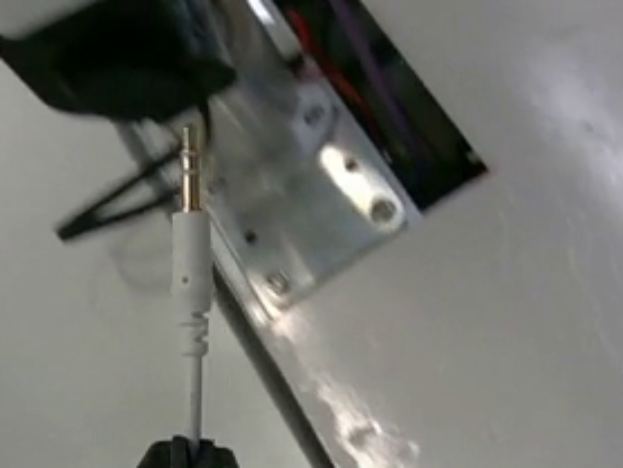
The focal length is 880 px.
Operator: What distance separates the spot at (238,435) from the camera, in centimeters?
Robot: 41.5 centimeters, roughly.
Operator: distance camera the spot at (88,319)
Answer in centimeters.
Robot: The depth is 46.3 centimeters.
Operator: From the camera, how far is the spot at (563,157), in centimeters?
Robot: The spot at (563,157) sits about 41.4 centimeters away.
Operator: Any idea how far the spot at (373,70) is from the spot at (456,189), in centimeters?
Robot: About 8.0 centimeters, straight-line.
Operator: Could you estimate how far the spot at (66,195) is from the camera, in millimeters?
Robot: Estimated at 494 millimeters.
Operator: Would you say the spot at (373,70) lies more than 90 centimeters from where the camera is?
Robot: no
